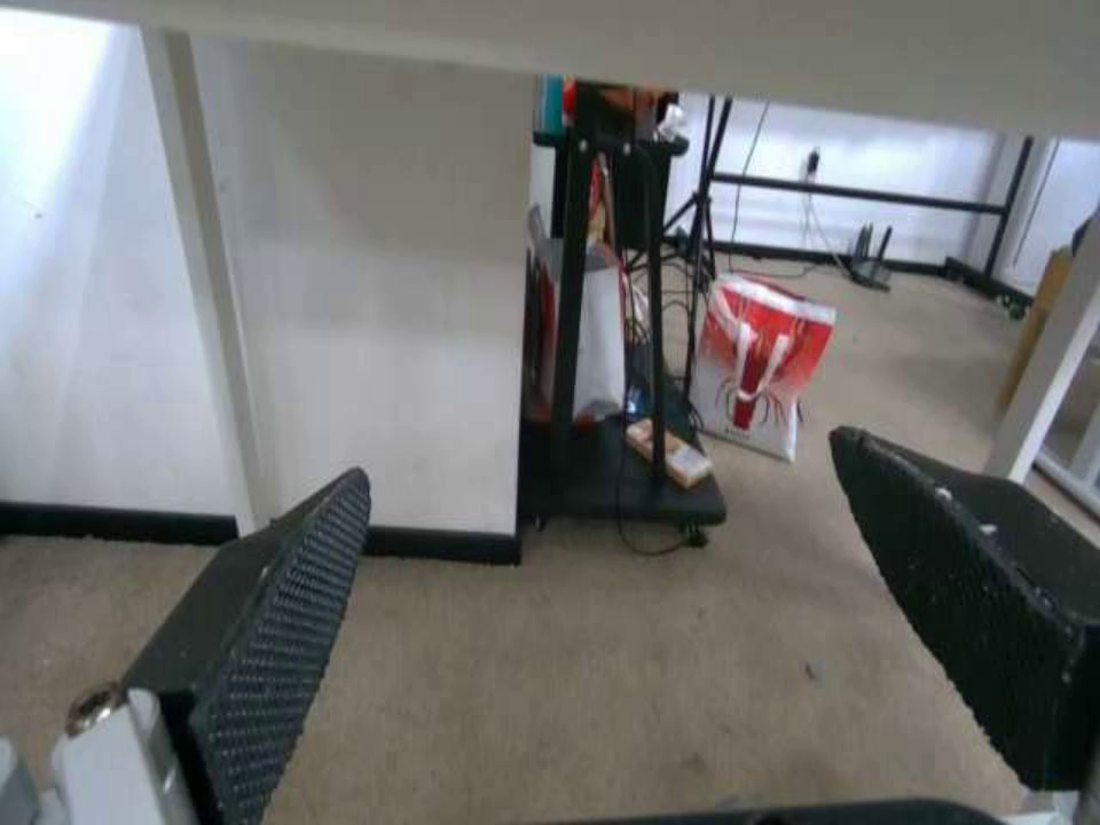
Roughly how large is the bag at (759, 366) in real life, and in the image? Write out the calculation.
True size ≈ 26.4 cm
Opposite edges: (696, 348), (808, 381)
Size in pixels = √((808 − 696)² + (381 − 348)²) = 117 px
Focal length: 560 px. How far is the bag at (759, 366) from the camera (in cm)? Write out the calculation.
Distance = focal length × true size / size in pixels = 560 × 26.4 / 117 = 126.4 cm
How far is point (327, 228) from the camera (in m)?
0.796
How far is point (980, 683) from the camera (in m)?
0.078
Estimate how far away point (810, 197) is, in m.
2.822
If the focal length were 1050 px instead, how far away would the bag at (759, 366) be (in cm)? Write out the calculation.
Distance = focal length × true size / size in pixels = 1050 × 26.4 / 117 = 236.9 cm
